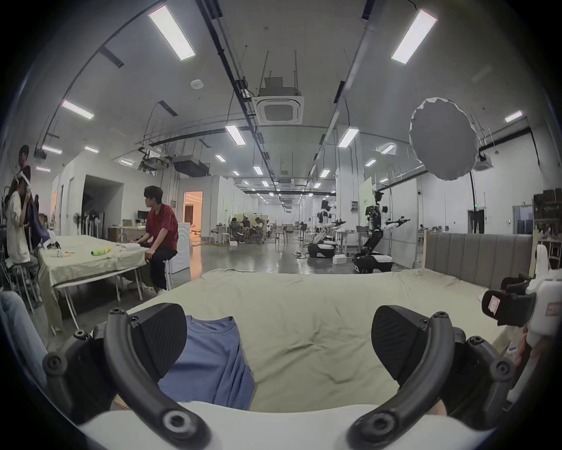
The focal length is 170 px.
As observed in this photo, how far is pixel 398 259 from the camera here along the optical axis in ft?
9.89

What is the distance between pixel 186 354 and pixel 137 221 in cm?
759.9

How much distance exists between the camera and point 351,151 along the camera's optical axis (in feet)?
20.65

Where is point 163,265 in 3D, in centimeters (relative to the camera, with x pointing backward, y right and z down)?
(-143.0, -122.7, 41.2)

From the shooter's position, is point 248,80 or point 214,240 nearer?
point 248,80

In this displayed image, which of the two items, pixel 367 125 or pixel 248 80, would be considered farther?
pixel 367 125

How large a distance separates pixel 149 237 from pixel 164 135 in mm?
7349

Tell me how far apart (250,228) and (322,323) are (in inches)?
271.90

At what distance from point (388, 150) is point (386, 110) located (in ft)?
10.32

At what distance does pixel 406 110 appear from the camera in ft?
13.39

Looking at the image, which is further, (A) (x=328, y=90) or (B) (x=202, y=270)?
(A) (x=328, y=90)

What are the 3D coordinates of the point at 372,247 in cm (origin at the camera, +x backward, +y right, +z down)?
(-273.7, 167.6, 39.5)

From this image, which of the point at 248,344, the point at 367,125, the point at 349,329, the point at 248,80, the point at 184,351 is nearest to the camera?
the point at 184,351

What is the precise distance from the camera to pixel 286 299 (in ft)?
2.62

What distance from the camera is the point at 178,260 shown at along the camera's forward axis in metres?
2.42

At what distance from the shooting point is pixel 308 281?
1105 mm

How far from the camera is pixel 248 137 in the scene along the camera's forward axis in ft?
23.37

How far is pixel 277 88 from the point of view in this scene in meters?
2.65

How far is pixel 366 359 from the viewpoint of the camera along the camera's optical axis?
32.8 cm

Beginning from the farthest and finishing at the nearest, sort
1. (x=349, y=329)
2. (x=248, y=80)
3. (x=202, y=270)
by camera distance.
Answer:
(x=248, y=80)
(x=202, y=270)
(x=349, y=329)

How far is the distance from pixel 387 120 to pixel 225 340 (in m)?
8.04

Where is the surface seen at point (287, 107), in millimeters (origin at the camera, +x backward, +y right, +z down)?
(-2918, 123, -2481)

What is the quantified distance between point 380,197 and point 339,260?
5.421ft
